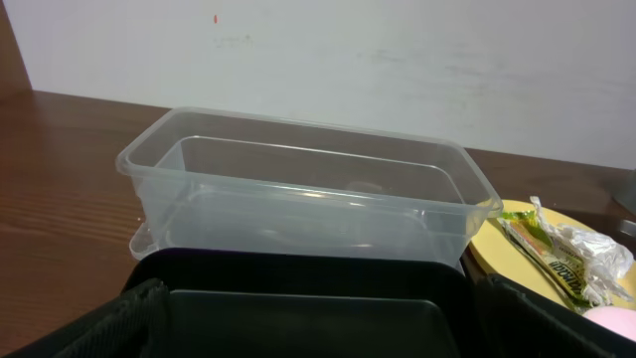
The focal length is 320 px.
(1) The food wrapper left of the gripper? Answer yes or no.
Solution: No
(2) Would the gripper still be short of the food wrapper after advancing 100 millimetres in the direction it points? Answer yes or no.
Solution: Yes
